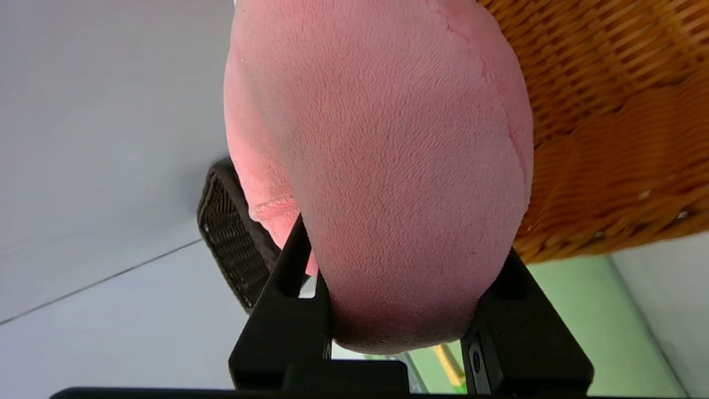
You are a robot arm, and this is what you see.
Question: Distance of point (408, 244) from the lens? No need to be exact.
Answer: approx. 8cm

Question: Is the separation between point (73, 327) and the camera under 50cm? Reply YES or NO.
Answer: NO

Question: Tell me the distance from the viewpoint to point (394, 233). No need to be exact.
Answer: approx. 8cm

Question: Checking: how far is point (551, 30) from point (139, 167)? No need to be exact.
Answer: approx. 38cm

